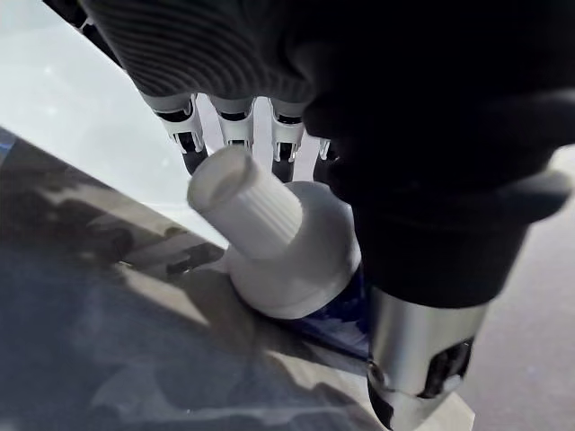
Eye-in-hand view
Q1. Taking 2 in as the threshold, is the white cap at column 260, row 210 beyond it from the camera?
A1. yes

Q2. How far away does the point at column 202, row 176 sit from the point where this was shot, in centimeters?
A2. About 8 cm.

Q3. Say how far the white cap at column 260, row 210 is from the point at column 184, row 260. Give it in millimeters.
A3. I get 30 mm.

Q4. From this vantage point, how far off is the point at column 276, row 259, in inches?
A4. The depth is 3 in.

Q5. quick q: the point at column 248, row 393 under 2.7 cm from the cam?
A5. no

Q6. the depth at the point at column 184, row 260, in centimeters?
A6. 9 cm or so.

